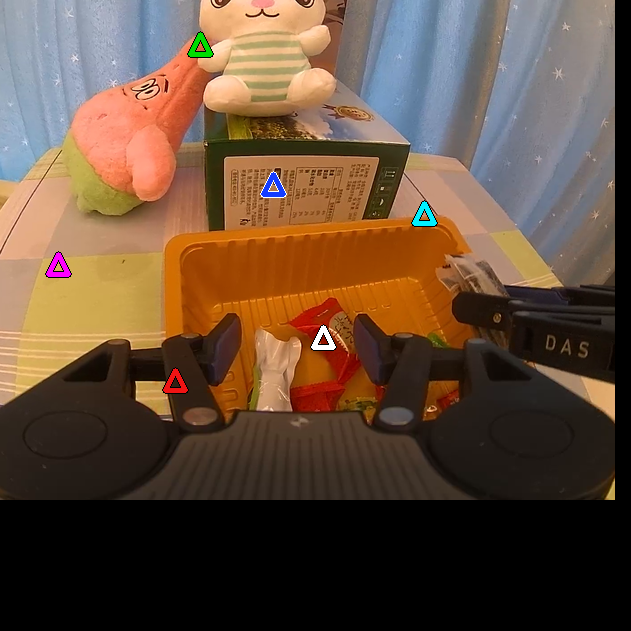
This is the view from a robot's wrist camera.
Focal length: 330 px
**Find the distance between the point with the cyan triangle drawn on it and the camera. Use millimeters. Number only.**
456

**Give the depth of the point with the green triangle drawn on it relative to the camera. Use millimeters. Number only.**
329

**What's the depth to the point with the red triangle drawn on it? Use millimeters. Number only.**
73

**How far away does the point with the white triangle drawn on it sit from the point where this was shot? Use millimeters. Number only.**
257

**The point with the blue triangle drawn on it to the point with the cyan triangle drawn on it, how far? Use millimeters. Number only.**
247

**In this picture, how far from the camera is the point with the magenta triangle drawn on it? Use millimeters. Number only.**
287

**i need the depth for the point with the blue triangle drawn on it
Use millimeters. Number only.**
309

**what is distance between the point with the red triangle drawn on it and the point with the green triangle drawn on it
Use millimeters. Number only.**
389

